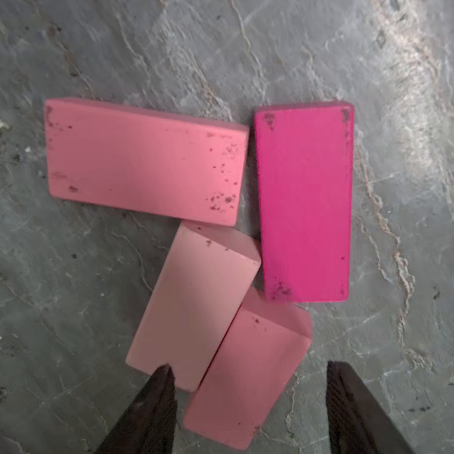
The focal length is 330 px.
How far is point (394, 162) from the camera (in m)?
0.111
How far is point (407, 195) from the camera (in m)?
0.114
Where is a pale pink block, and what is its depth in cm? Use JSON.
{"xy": [194, 307], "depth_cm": 11.9}
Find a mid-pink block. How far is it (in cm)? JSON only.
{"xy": [240, 393], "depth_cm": 13.0}
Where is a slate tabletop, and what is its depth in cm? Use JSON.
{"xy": [447, 121], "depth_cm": 10.6}
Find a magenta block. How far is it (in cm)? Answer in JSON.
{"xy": [302, 204], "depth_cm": 10.2}
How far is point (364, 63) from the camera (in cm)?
10.2
